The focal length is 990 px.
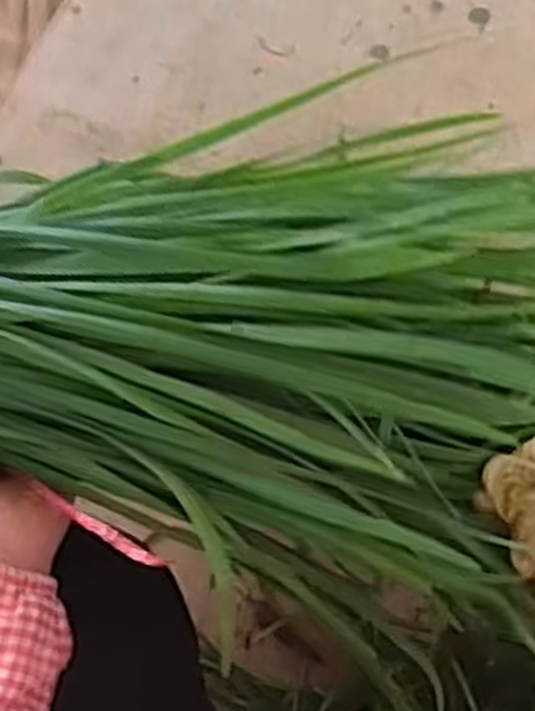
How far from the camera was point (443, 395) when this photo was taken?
358mm

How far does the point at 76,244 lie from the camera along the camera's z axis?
0.400 meters

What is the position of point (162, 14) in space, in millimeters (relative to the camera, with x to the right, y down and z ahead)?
(-63, -199, 617)

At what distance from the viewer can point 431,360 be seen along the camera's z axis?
1.185 feet

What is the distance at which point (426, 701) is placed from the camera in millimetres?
757

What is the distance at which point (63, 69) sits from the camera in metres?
0.592

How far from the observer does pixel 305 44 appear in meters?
0.616

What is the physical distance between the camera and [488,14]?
631 millimetres

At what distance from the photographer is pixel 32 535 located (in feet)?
1.294

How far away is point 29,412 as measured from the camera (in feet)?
1.299
